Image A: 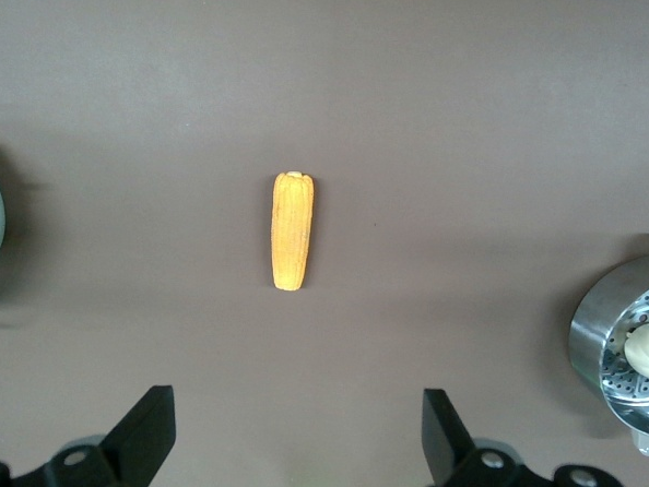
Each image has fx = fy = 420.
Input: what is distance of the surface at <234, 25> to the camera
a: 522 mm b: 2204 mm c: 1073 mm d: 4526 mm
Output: a: 522 mm
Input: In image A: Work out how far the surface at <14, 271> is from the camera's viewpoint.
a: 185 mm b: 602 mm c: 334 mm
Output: b: 602 mm
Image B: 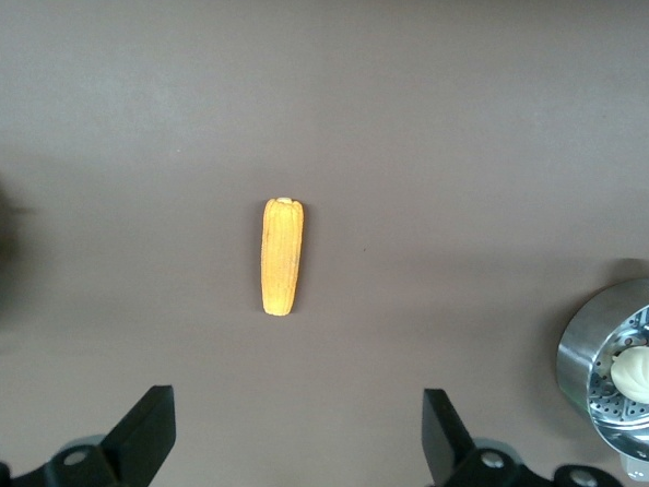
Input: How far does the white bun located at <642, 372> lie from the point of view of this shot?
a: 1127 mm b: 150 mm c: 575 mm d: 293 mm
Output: c: 575 mm
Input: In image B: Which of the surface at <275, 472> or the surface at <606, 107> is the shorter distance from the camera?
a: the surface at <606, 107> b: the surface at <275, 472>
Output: a: the surface at <606, 107>
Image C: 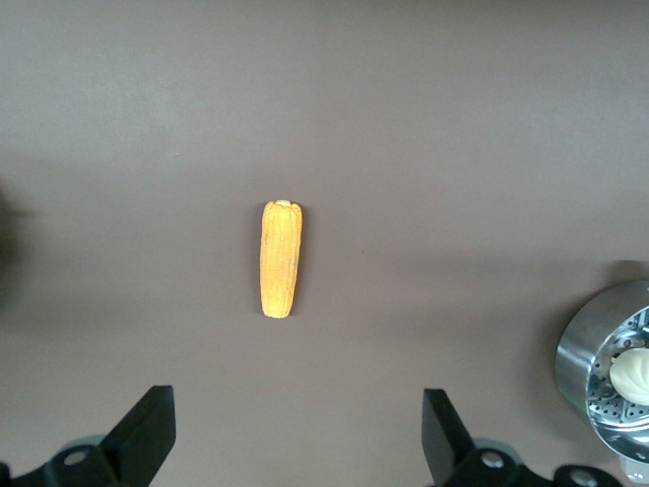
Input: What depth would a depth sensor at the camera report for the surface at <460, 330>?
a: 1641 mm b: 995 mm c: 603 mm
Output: c: 603 mm
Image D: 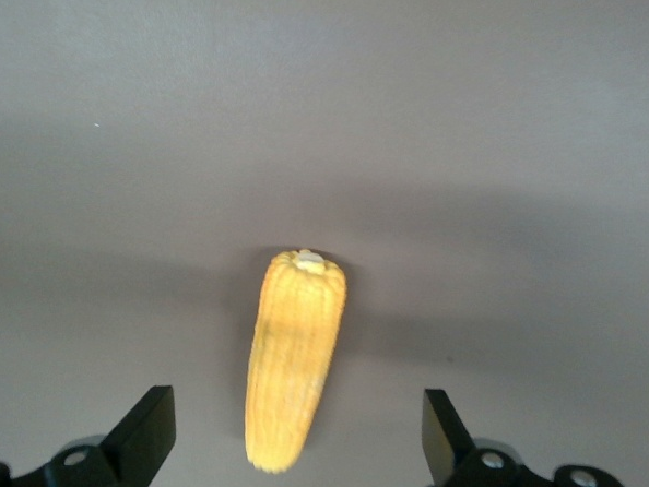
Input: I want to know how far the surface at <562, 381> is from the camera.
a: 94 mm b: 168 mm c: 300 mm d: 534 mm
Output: c: 300 mm
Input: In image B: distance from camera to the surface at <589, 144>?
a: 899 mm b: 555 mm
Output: b: 555 mm
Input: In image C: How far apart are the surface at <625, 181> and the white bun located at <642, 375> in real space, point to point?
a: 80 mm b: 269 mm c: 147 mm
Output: b: 269 mm
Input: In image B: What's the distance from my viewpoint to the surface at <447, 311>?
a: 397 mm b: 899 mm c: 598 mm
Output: c: 598 mm
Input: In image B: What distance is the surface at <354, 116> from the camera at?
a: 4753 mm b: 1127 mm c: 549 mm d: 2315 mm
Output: c: 549 mm
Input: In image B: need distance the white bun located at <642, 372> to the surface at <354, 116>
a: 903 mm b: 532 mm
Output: b: 532 mm
